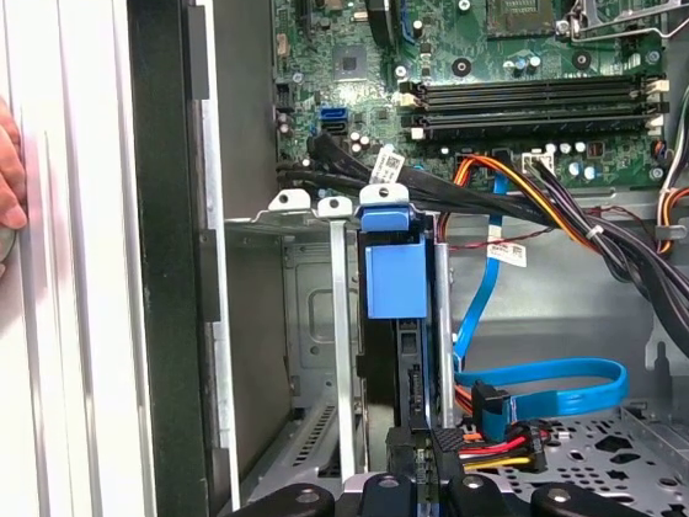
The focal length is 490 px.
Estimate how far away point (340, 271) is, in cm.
17.9
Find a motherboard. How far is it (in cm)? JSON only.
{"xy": [441, 60], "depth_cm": 31.0}
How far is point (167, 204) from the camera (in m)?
0.162
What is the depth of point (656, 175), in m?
0.303
